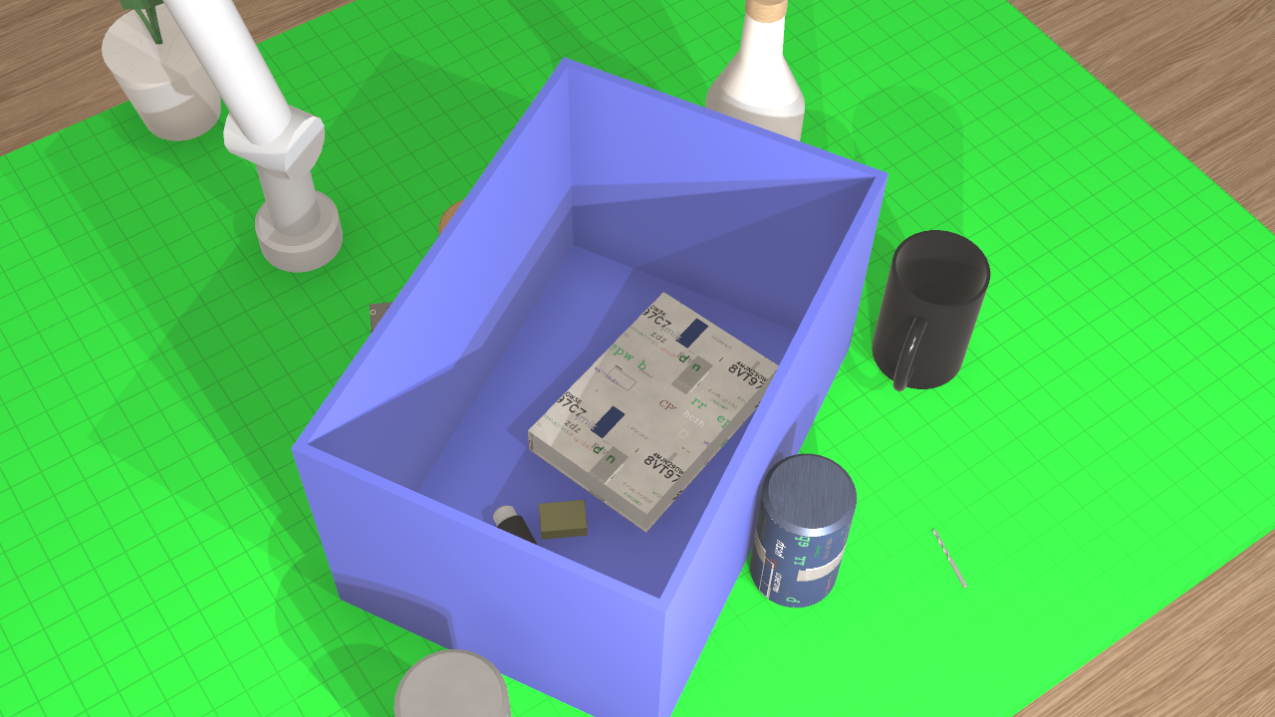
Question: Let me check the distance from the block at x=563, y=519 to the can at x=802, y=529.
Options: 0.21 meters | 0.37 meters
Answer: 0.21 meters

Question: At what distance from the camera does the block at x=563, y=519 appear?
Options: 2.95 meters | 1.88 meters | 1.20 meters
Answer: 1.20 meters

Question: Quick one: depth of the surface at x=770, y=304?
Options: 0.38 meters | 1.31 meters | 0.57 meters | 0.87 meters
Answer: 1.31 meters

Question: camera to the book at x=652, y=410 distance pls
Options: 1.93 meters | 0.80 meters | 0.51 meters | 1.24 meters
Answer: 1.24 meters

